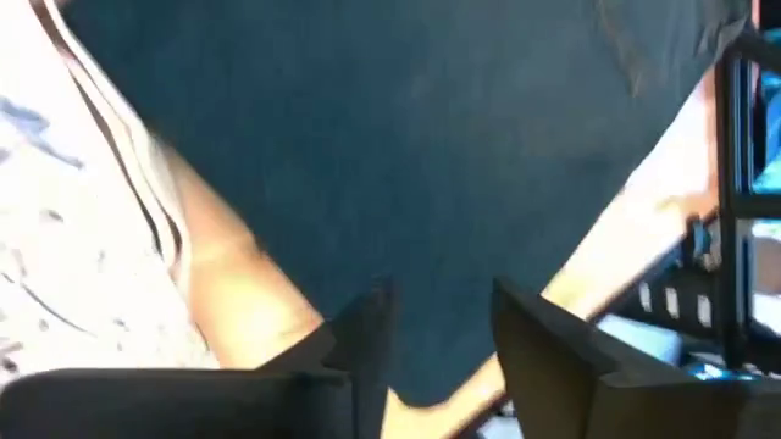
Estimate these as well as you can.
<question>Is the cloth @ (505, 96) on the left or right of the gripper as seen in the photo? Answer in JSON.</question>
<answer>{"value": "right"}</answer>
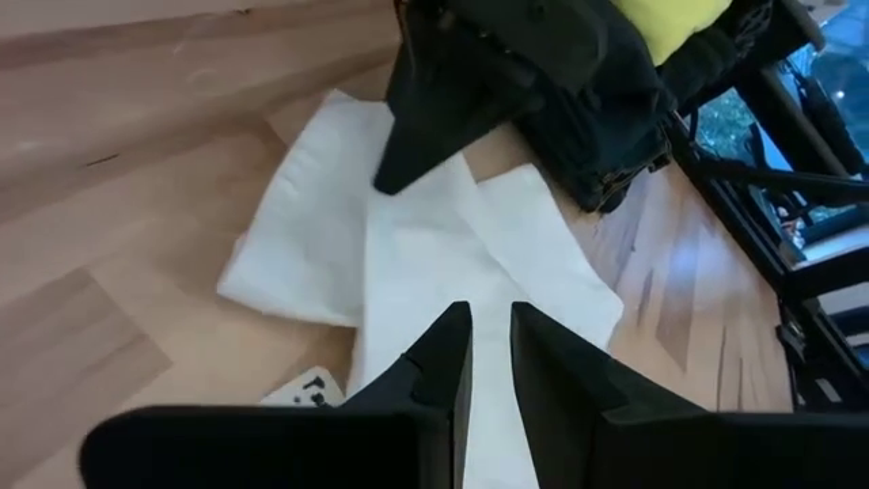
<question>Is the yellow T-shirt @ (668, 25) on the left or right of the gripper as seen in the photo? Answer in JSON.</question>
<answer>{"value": "right"}</answer>
